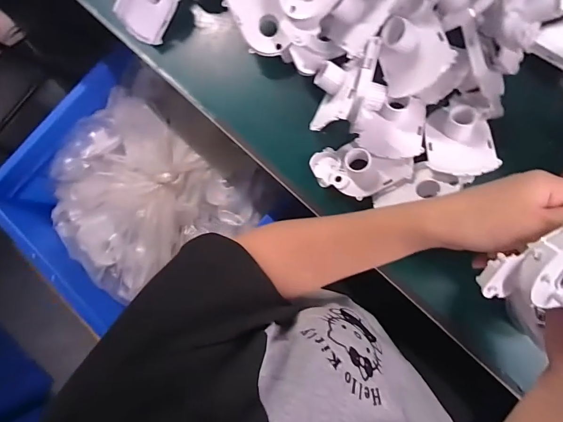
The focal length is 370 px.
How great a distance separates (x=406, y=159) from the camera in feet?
1.294

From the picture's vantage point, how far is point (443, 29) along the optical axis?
35.6 cm

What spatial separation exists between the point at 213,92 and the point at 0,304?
1174 millimetres

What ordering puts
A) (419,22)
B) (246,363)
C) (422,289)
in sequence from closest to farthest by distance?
1. (246,363)
2. (419,22)
3. (422,289)

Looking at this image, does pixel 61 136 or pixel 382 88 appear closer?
pixel 382 88

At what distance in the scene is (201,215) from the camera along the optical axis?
661mm

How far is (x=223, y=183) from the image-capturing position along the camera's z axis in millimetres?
630

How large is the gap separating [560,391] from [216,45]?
1.609ft

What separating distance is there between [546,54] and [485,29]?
67 millimetres

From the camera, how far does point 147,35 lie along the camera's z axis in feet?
1.520

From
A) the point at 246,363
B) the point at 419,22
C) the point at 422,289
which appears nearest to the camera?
the point at 246,363

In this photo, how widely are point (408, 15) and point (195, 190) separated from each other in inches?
16.04

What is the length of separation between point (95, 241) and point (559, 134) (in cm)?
68.0

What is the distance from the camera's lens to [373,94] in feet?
1.238

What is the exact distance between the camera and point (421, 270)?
0.399m

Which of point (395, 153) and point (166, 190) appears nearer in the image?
point (395, 153)

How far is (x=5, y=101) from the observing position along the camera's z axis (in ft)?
4.167

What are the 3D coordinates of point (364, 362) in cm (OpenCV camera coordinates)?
(6.5, 11.8, 28.9)

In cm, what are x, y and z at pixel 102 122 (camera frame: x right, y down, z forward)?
(-32.6, -16.2, 67.4)

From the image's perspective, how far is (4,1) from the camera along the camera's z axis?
40.73 inches

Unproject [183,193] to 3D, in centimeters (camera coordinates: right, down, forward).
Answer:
(-16.6, -3.0, 62.6)

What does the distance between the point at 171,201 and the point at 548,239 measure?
52.8 centimetres

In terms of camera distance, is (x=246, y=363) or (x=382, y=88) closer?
(x=246, y=363)
